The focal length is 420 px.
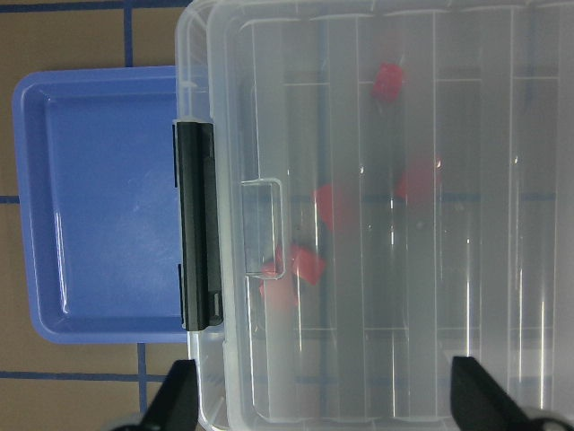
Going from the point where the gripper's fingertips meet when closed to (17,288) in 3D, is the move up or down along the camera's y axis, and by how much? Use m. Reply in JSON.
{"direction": "down", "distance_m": 0.037}

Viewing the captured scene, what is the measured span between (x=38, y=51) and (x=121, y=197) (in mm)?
207

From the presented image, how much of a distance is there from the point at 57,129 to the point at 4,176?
0.095 m

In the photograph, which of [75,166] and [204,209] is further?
[75,166]

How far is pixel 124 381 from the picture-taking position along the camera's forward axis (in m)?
0.553

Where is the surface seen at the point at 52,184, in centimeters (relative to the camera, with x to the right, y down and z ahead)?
(-30.1, -4.2, 52.8)

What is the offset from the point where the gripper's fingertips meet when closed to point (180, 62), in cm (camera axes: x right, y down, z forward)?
(-10.1, -18.3, 17.7)

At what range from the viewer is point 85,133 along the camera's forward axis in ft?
1.711

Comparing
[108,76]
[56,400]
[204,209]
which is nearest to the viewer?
[204,209]

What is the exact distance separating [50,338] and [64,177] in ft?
0.673

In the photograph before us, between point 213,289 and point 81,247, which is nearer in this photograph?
point 213,289

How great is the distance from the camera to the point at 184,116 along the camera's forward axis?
0.342 meters

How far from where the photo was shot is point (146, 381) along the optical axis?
1.809ft

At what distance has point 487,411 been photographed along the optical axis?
0.118m

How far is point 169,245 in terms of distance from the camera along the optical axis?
20.86 inches

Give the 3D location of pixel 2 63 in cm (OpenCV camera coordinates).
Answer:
(-36.0, -19.3, 51.9)

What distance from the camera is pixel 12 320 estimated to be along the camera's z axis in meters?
0.551

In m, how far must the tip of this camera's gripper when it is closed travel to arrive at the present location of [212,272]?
0.214

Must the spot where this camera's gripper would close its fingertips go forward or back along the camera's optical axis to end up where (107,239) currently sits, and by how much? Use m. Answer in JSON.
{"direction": "forward", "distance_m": 0.374}

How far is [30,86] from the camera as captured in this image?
0.493 meters

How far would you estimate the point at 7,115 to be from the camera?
1.721 feet

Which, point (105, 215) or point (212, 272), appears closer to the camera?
point (212, 272)

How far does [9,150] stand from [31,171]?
0.055 m

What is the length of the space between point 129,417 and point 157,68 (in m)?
0.453

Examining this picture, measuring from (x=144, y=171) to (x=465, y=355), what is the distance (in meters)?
0.411

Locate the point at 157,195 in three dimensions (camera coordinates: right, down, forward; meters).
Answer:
(-0.166, -0.028, 0.525)

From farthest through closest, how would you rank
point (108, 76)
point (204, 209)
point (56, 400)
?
point (56, 400) → point (108, 76) → point (204, 209)
